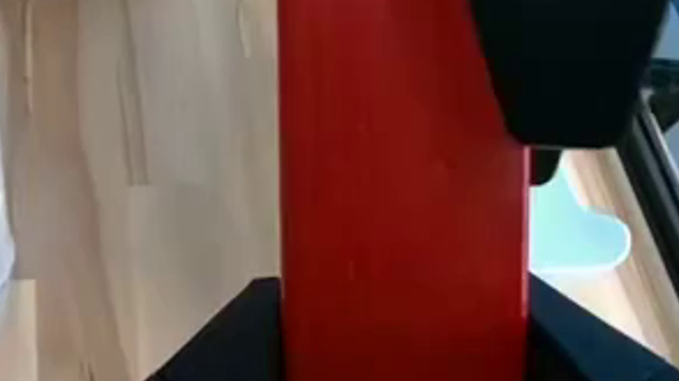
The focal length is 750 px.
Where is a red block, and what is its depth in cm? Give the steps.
Pixel: (400, 153)
Opposite edges: (282, 195), (525, 195)
Apparent span = 525 - 282 = 243 px
Actual span ≈ 2.9 cm
Depth = focal length · actual span / apparent span = 750 · 2.9 / 243 = 9.0 cm
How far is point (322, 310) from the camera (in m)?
0.089
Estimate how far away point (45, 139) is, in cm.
38.4
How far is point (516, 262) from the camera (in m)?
0.089
